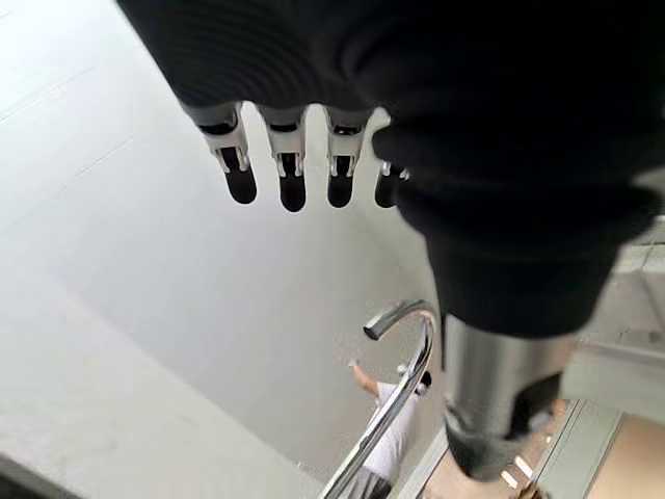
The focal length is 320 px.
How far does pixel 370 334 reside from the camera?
33.7 centimetres

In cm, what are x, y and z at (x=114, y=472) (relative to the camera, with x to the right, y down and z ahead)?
(-27.1, 24.7, 39.3)

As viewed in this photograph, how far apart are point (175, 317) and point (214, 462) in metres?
0.562

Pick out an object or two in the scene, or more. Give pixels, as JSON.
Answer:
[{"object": "tap", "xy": [400, 390]}]

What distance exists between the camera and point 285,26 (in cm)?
5.8

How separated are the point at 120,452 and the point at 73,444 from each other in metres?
0.073

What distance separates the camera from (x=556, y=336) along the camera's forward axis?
0.196 ft

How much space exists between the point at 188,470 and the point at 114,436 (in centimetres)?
14.4

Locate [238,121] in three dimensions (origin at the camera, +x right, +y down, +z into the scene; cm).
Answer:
(-3.9, -5.8, 12.8)

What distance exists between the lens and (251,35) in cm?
6.1

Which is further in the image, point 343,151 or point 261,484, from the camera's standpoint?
point 261,484

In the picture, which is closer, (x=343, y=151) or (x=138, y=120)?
(x=343, y=151)

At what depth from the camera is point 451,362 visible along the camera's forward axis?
77 mm

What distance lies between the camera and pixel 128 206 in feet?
3.507

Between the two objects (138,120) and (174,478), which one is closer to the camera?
(174,478)

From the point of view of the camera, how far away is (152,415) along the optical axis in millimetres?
608

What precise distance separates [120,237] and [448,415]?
3.923 feet

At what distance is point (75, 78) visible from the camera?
104.9cm
